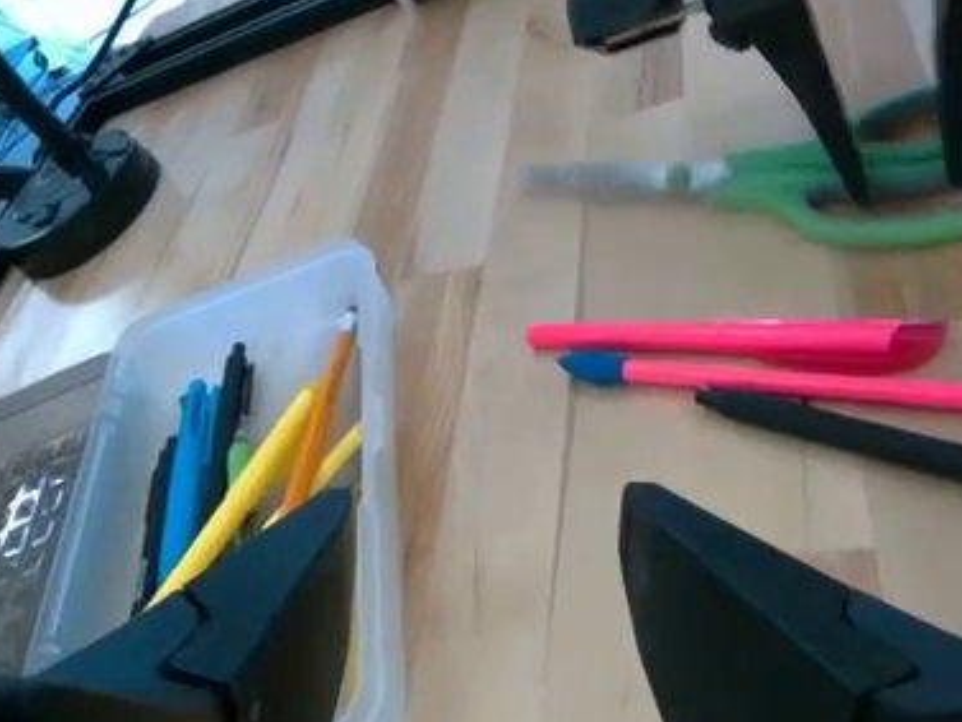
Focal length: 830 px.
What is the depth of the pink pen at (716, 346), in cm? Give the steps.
Actual span ≈ 13.5 cm
Endpoints: (529, 346), (942, 346)
Apparent span = 942 − 529 = 413 px
Distance from the camera = focal length × actual span / apparent span = 830 × 13.5 / 413 = 27.1 cm
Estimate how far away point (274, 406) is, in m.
0.36
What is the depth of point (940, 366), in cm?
24.2
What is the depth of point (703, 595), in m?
0.08
